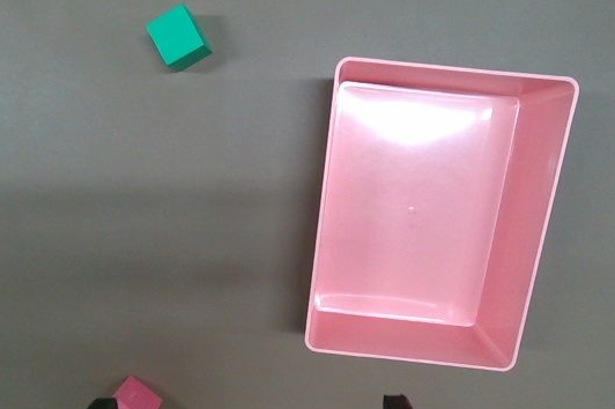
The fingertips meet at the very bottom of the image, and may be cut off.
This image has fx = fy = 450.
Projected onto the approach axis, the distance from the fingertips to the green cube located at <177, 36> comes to 0.361m.
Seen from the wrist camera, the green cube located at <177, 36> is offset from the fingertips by 0.101m to the left.
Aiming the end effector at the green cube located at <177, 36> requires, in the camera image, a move up.
